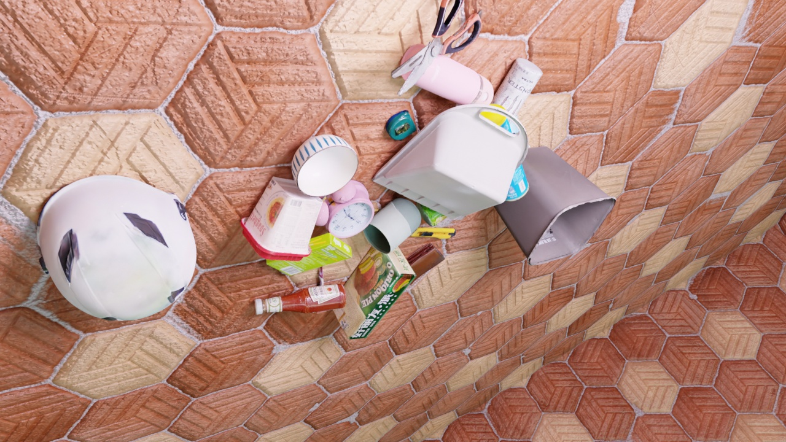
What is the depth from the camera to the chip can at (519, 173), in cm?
112.8
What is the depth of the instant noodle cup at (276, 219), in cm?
102.3
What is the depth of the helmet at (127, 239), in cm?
88.3
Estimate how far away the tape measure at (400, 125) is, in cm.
105.0
